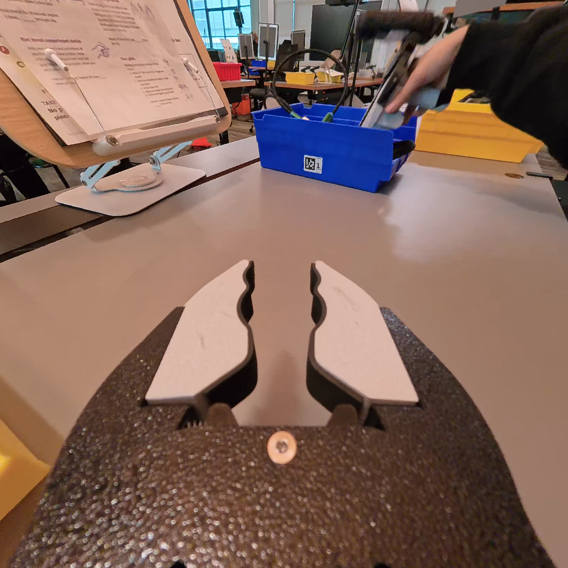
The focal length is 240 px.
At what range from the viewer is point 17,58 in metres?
0.234

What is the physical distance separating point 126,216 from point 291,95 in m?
3.584

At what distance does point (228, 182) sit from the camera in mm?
478

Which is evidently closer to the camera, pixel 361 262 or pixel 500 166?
pixel 361 262

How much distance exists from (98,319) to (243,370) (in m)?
0.221

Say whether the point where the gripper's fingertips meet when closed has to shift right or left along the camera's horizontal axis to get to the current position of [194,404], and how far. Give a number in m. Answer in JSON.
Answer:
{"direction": "left", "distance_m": 0.023}

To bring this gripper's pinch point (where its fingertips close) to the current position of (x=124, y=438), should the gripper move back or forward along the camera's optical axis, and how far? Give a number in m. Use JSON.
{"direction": "back", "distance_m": 0.089}

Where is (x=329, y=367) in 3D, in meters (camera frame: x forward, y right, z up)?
(0.070, 0.013, -0.025)

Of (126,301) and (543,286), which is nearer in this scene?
(126,301)

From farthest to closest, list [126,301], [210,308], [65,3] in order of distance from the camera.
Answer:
[65,3]
[126,301]
[210,308]

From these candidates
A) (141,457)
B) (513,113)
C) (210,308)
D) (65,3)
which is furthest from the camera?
(513,113)

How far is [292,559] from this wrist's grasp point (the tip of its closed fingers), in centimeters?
11.9

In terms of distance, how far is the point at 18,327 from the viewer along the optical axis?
8.37 inches

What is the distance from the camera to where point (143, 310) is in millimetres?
230

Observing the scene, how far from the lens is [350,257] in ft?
0.988

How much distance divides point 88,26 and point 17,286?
1.025 ft

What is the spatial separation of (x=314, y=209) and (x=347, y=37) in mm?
2187

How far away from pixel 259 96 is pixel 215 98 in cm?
398.9

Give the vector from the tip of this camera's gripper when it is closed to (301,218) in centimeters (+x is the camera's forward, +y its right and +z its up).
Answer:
(23.0, 2.7, 9.2)

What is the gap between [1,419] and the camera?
0.159 metres

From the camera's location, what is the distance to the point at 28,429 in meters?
0.155

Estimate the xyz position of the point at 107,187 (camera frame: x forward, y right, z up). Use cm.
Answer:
(42.5, -31.4, 17.3)

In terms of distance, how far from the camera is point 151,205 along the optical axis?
1.298ft

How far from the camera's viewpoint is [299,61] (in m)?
3.562

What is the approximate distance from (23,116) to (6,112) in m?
0.011

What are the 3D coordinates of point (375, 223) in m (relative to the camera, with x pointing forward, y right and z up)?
(0.365, 0.140, 0.092)
